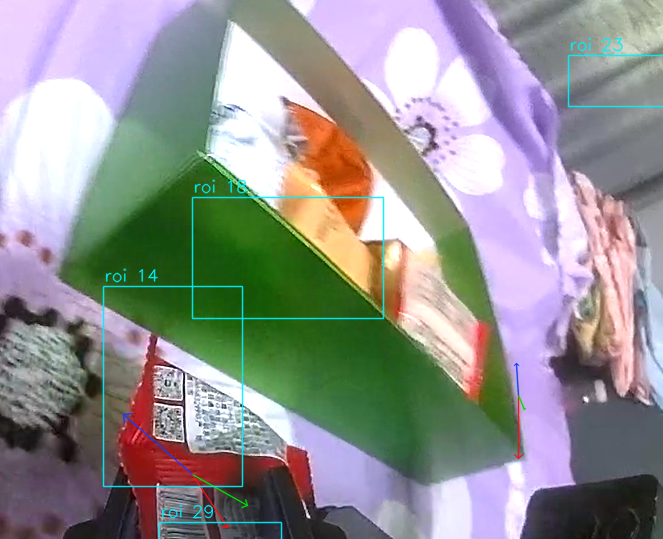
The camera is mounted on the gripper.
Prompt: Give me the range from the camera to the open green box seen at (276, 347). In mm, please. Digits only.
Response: 181

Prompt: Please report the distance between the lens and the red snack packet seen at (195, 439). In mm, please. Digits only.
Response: 117

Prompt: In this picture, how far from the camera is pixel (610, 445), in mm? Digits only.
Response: 816

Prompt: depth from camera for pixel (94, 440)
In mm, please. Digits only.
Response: 134

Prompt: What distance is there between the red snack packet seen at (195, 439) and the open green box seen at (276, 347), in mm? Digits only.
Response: 67

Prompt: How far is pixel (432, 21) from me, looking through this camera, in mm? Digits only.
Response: 502

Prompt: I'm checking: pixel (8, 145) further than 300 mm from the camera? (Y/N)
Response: N

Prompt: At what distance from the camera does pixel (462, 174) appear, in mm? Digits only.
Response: 610

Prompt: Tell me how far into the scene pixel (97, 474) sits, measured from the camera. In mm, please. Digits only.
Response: 129

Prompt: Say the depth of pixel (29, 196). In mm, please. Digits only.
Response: 148

